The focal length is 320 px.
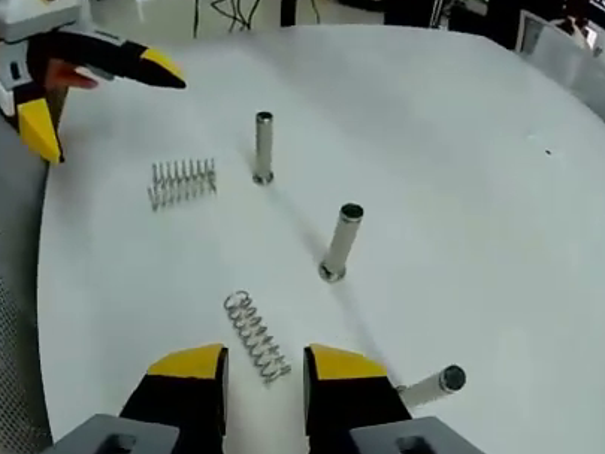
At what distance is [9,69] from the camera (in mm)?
125

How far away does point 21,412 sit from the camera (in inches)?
4.19

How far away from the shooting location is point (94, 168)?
0.240 metres

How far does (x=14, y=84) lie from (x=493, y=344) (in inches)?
14.09

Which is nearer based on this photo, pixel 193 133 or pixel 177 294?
pixel 177 294

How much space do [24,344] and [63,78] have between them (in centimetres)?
24.3

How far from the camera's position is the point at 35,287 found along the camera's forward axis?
0.579ft

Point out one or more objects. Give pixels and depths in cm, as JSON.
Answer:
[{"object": "spring", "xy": [256, 336], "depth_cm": 16.6}]

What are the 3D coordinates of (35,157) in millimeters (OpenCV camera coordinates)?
(-256, -66, 221)

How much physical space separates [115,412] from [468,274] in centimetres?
24.0

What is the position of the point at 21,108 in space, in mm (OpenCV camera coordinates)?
(-166, -72, 125)

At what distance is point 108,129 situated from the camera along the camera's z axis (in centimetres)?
28.0

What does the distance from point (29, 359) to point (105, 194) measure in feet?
0.476

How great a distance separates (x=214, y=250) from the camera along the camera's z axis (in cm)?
20.0

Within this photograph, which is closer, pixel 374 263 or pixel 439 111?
pixel 374 263

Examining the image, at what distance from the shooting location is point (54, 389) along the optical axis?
0.400 ft

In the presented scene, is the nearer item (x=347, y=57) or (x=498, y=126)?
(x=498, y=126)

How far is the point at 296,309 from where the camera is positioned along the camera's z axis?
0.591 ft
